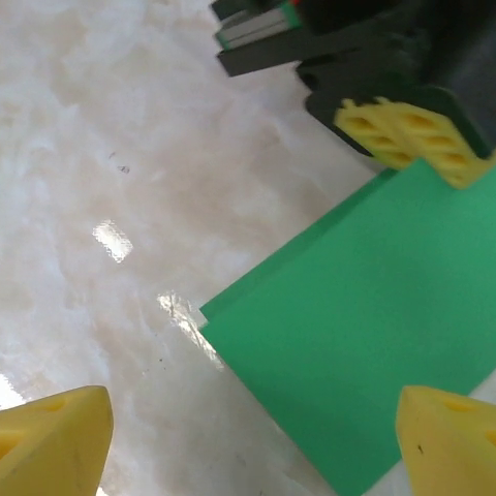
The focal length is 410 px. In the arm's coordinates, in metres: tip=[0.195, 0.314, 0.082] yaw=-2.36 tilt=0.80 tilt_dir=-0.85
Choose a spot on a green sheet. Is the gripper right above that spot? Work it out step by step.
Green sheet: at (433, 278)
Spot straight below the gripper: (244, 403)
Offset right in the picture ≈ 0.067 m
Offset up in the picture ≈ 0.042 m
Picture right, in the arm's axes = (cos(yaw), sin(yaw)) = (cos(-2.36), sin(-2.36)) = (-0.710, -0.704)
Picture up, in the arm's axes = (-sin(yaw), cos(yaw)) = (0.704, -0.710)
Move = offset right × picture right + offset up × picture up = 0.067 × (-0.710, -0.704) + 0.042 × (0.704, -0.710) = (-0.018, -0.077) m
Target = tip + move = (0.195, 0.314) + (-0.018, -0.077) = (0.177, 0.237) m
Distance to move = √((-0.018)² + (-0.077)²) = 0.079 m
Lined up (within 0.02 m)? 0.079 ≥ 0.02, so no
